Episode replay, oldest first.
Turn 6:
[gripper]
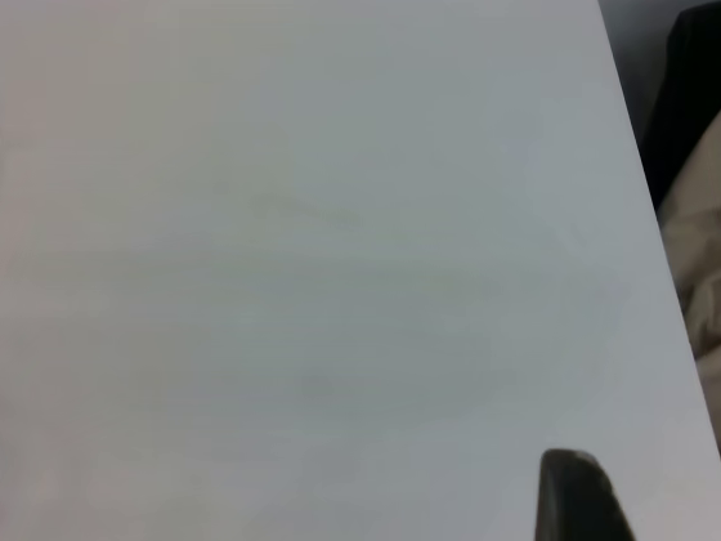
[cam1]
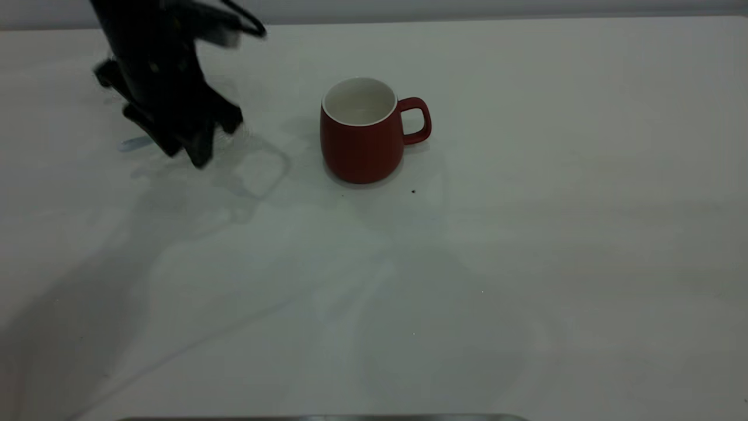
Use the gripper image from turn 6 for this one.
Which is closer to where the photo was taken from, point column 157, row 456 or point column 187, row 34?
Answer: Point column 157, row 456.
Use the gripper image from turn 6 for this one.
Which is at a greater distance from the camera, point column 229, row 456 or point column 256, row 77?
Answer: Point column 256, row 77.
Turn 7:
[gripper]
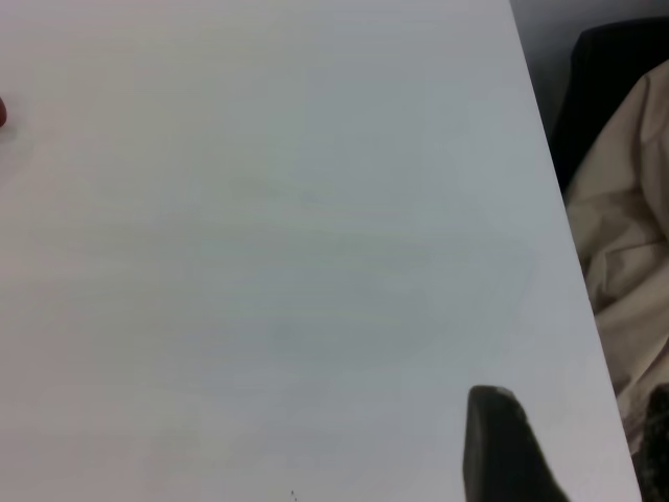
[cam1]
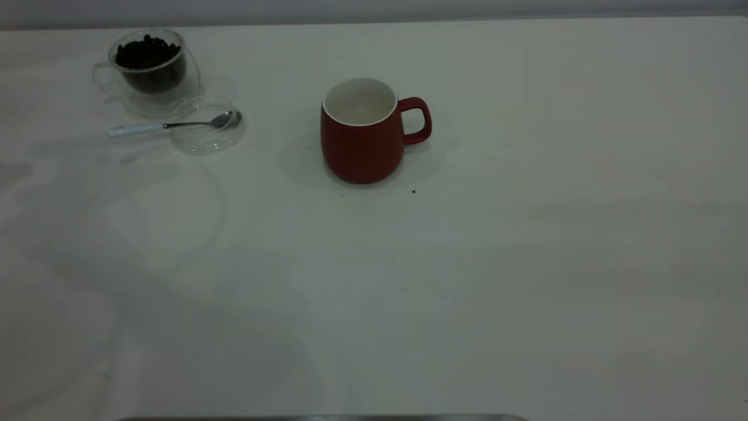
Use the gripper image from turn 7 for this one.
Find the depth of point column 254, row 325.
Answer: 46.6 cm.
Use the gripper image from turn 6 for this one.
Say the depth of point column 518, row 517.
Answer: 43.1 cm.
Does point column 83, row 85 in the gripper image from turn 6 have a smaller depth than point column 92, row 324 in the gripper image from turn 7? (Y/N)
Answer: N.
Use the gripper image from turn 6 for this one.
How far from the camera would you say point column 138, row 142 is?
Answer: 55.1 cm.
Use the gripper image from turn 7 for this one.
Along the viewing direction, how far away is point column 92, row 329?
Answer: 45.5 cm.
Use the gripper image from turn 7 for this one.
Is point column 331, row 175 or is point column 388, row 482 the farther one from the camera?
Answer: Point column 331, row 175.
